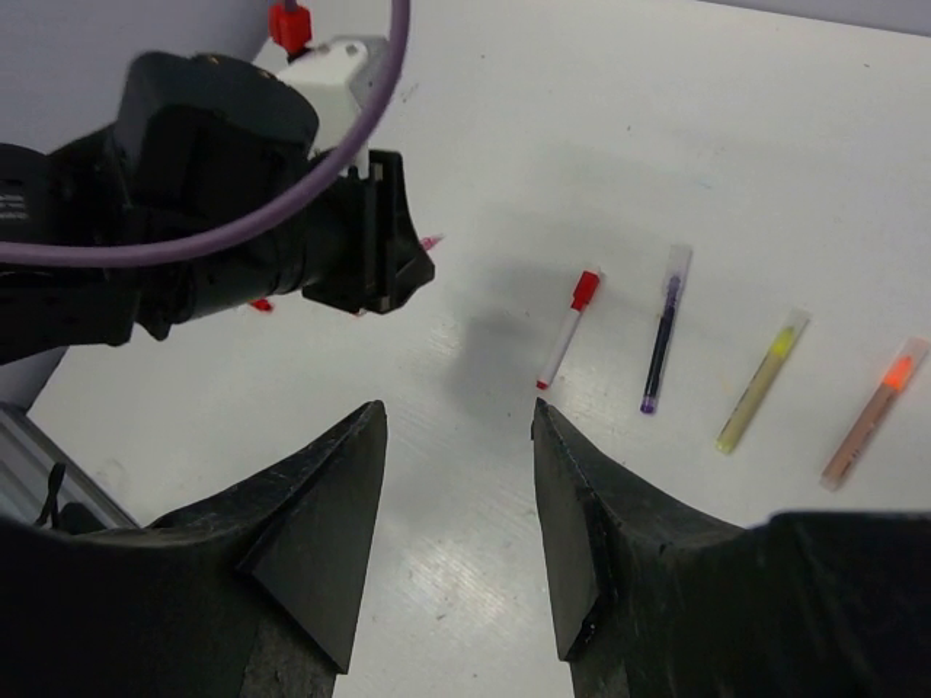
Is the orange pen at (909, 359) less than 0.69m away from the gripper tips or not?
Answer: yep
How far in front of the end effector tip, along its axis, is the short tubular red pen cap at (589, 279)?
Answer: about 26.5cm
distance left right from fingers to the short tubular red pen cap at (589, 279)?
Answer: 9.7cm right
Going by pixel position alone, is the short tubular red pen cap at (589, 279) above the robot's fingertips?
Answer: yep
